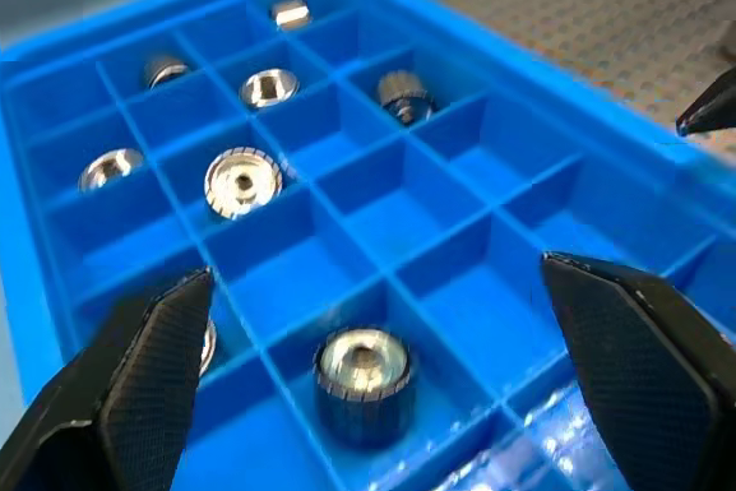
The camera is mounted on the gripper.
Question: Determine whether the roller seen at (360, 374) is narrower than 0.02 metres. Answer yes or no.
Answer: No

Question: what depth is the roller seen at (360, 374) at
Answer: 169 millimetres

